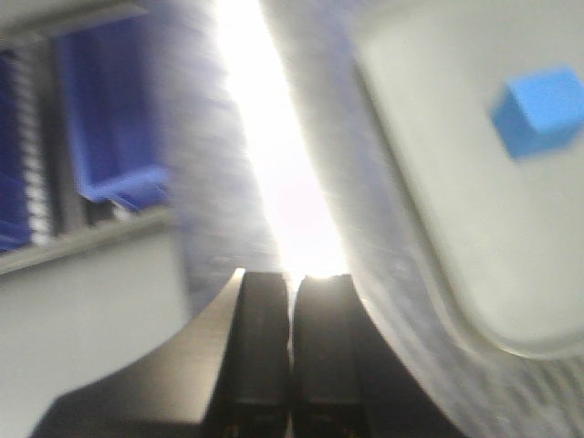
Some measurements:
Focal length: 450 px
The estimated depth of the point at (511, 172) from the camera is 11 in.
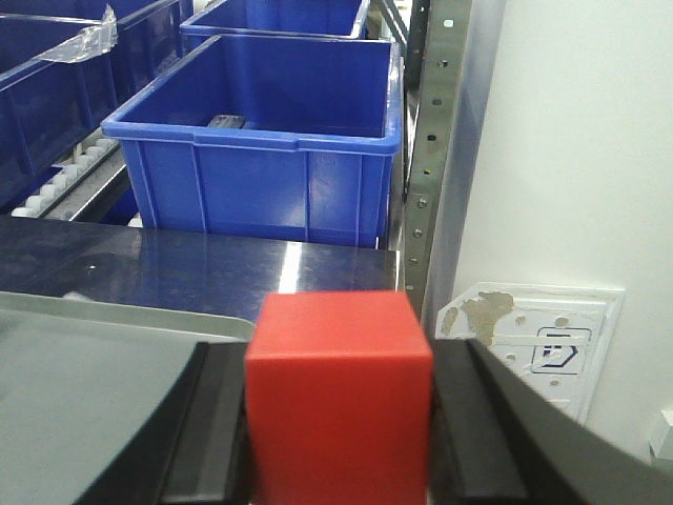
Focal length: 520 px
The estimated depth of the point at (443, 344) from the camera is 4 in.
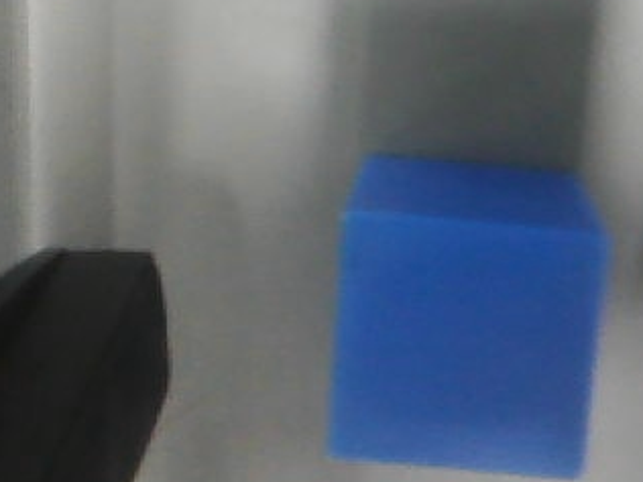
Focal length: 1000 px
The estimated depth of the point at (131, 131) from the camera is 7 in.
